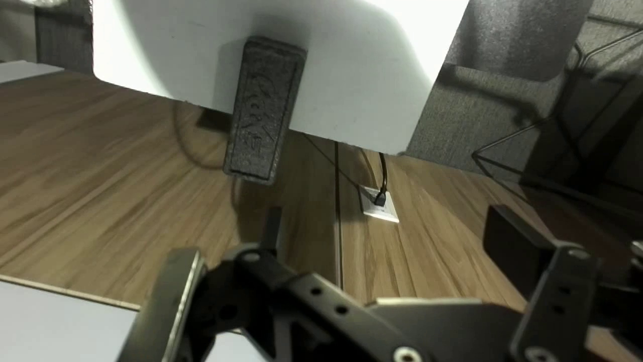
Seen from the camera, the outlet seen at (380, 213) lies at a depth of 817 mm.
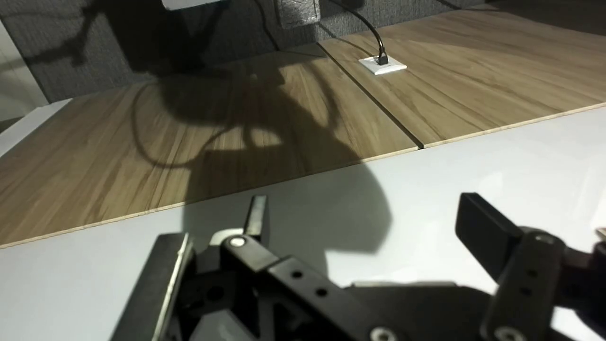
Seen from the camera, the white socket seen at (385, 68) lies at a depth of 893 mm.
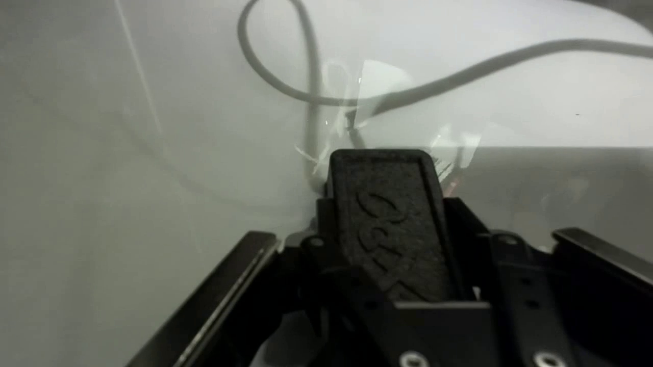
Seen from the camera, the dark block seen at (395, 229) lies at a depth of 152 mm.
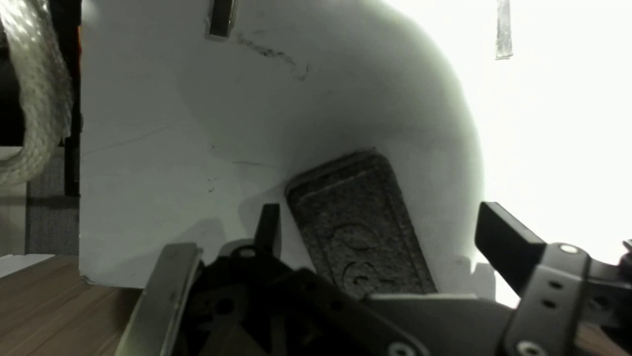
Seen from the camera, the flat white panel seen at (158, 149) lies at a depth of 190 mm.
